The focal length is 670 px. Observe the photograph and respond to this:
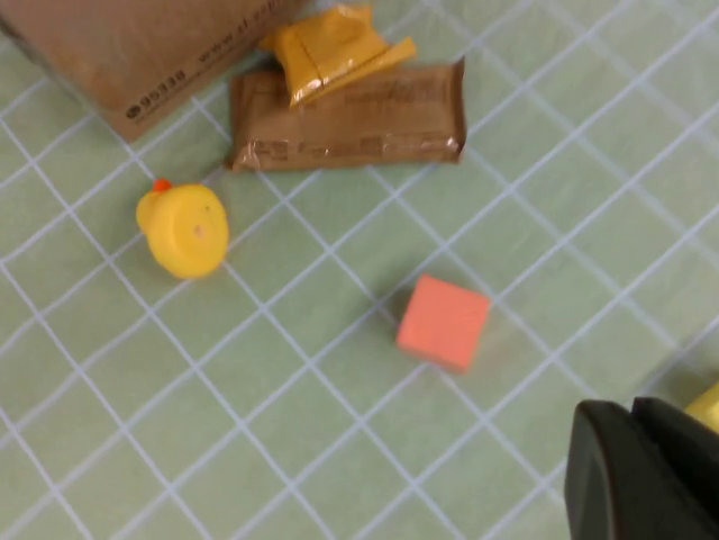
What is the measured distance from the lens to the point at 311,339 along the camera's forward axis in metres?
0.36

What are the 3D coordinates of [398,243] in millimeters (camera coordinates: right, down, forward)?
(21, -16, 371)

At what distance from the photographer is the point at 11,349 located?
376mm

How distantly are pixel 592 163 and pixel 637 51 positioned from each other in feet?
0.25

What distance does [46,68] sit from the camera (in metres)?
0.32

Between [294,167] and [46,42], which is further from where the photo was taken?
[294,167]

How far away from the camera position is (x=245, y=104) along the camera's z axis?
0.38m

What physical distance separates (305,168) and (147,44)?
104 millimetres

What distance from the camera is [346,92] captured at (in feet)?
1.22

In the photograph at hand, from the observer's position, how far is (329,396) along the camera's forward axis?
0.35 meters

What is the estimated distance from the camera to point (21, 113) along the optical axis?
0.41 metres

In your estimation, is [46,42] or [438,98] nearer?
[46,42]

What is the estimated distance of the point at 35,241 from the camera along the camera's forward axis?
39.0 cm

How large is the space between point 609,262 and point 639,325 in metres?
0.04

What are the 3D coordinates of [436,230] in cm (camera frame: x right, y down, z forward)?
(4.2, -2.3, 37.1)

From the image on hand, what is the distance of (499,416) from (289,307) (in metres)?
0.12

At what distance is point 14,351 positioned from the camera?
376mm

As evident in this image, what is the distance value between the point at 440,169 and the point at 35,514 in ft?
0.93

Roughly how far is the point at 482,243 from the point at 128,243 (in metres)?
0.20

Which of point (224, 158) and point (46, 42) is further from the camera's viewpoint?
point (224, 158)

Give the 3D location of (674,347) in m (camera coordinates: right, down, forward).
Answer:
(0.158, 0.038, 0.343)
